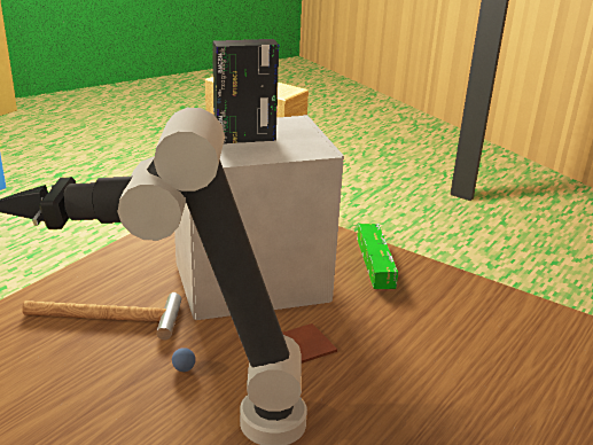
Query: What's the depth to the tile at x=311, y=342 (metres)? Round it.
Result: 1.3 meters
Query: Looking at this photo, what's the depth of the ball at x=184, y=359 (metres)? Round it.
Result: 1.2 meters
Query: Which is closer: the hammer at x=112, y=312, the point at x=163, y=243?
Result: The hammer at x=112, y=312
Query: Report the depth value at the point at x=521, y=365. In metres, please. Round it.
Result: 1.3 meters
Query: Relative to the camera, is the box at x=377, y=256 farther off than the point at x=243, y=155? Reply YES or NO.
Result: YES
